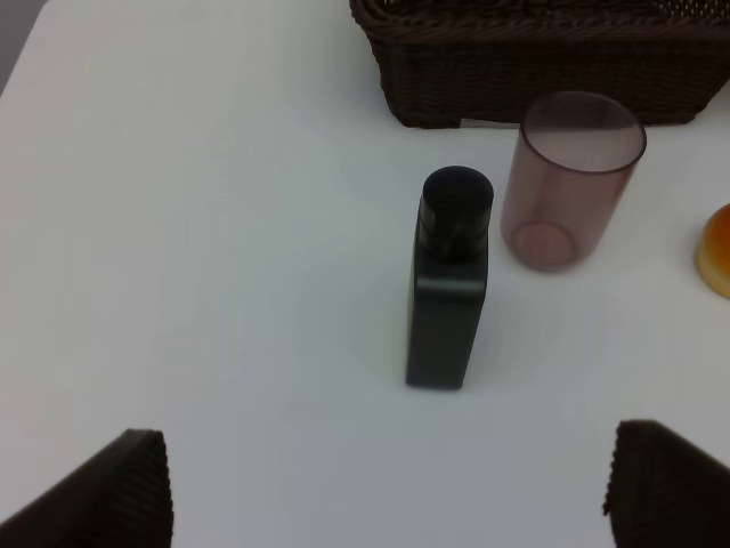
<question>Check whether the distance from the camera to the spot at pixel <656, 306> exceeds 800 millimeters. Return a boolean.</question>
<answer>False</answer>
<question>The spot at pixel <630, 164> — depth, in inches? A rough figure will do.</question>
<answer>14 inches.</answer>
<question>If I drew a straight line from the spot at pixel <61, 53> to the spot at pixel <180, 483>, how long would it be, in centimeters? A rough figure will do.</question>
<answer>38 centimeters.</answer>
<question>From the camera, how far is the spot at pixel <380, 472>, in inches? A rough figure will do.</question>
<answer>14 inches.</answer>
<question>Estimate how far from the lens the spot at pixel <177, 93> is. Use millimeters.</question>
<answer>528 millimeters.</answer>
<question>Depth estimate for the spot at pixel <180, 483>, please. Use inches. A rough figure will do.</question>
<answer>14 inches.</answer>
